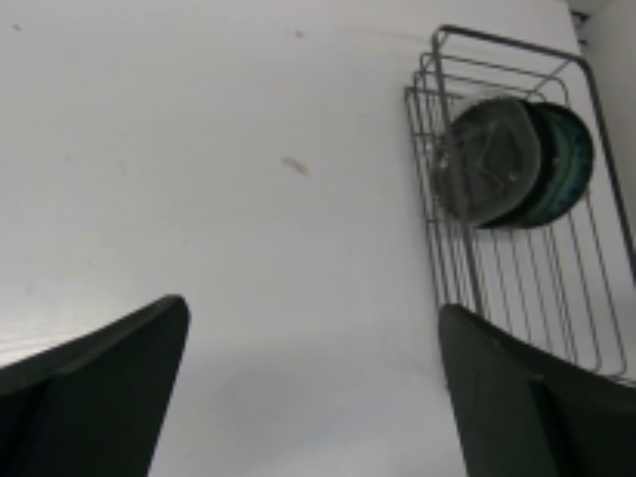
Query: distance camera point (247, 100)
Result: 51.2 centimetres
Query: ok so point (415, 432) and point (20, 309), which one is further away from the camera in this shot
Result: point (415, 432)
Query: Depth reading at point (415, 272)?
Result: 54.5 centimetres
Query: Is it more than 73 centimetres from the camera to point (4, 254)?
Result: no
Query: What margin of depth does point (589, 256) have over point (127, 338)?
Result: 56.5 centimetres
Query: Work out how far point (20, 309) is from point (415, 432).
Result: 39.8 centimetres
